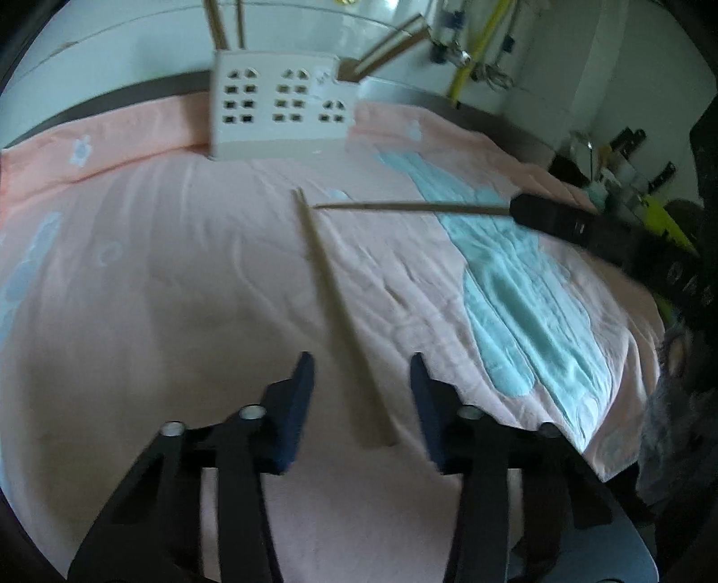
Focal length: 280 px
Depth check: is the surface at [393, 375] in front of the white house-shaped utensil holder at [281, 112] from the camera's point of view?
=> yes
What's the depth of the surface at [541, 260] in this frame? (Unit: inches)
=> about 11.5 inches
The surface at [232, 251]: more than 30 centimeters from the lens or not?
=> no
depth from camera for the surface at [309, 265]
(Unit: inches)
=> about 7.6 inches
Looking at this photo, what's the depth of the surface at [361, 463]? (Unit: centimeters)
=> about 11.4 centimeters
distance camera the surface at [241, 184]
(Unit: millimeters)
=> about 251 millimeters
